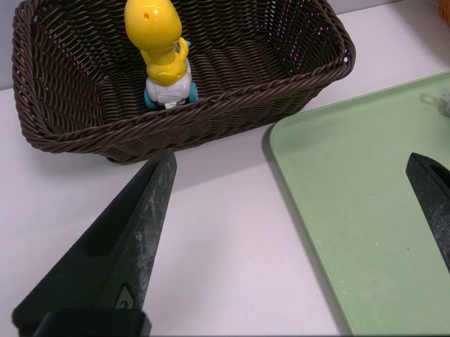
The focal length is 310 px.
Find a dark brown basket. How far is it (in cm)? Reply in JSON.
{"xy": [272, 49], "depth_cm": 41.4}
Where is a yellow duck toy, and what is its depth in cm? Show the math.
Pixel: (152, 17)
Edge pixels: (137, 47), (181, 25)
Span in the image = sqrt((181 - 137)**2 + (47 - 25)**2) = 49 px
Physical span ~ 4.6 cm
Depth = focal length * physical span / span in the image = 310 * 4.6 / 49 = 29.1 cm
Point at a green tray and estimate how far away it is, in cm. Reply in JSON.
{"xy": [343, 145], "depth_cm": 35.6}
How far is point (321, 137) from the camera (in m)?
0.361
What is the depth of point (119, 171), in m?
0.342
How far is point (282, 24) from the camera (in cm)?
39.0
